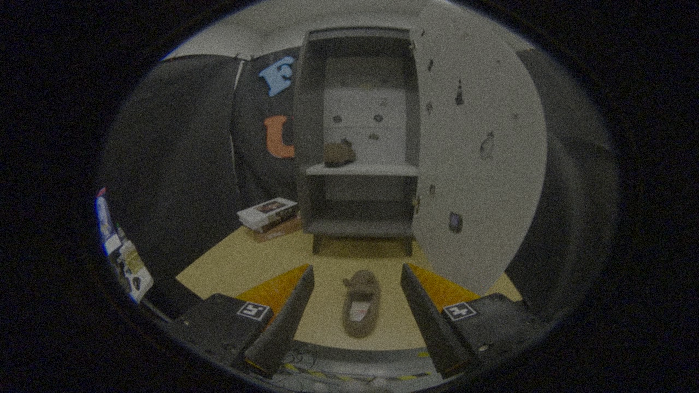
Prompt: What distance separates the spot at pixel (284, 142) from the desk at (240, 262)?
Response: 77.8 centimeters

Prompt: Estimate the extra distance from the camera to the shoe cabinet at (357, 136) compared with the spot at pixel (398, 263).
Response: 12.8 centimeters

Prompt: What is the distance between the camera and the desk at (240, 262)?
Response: 50.8 centimeters

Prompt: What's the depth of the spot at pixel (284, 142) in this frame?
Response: 93.1 centimeters

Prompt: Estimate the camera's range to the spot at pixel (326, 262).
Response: 56.6 centimeters

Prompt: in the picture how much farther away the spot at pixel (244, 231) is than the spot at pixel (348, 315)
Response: 45.4 centimeters

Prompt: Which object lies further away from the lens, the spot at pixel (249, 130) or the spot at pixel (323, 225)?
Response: the spot at pixel (249, 130)

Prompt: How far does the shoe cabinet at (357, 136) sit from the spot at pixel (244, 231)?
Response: 75.1 centimeters

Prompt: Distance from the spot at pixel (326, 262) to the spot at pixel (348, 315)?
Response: 28.7 centimeters

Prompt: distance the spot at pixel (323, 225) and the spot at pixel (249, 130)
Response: 89.1 centimeters

